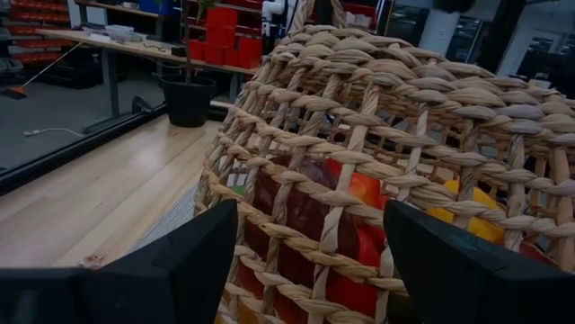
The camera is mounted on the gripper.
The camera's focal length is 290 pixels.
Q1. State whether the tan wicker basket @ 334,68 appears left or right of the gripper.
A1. Right.

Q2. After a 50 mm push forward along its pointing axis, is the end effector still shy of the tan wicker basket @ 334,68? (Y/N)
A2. Y.

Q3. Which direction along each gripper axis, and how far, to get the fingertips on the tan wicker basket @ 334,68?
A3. Right: 15 mm; up: 50 mm; forward: 77 mm.

